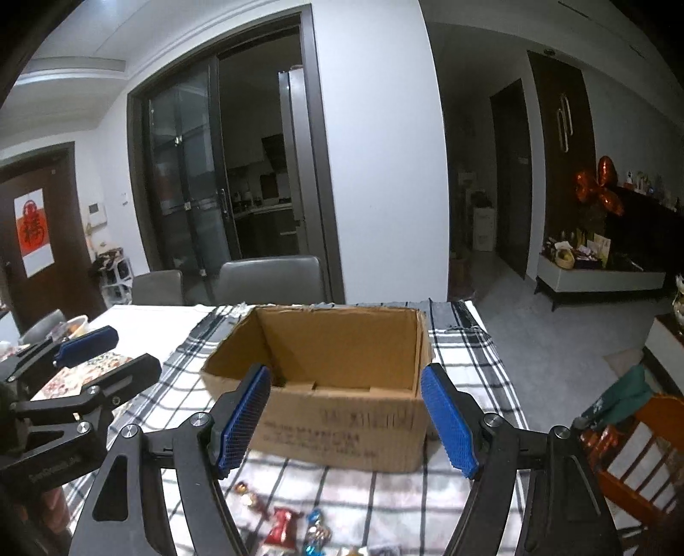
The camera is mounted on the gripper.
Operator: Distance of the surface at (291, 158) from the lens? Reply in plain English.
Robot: Measured from the camera, the surface at (291, 158) is 146.4 centimeters away.
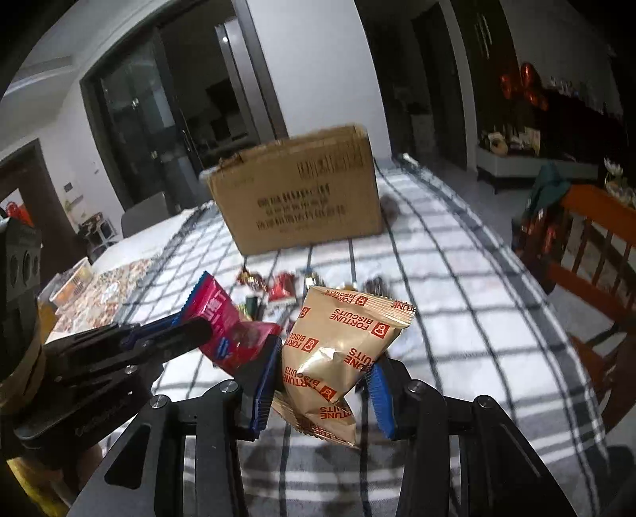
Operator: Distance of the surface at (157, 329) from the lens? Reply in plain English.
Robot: Measured from the camera, the surface at (157, 329) is 13.1 centimeters away.
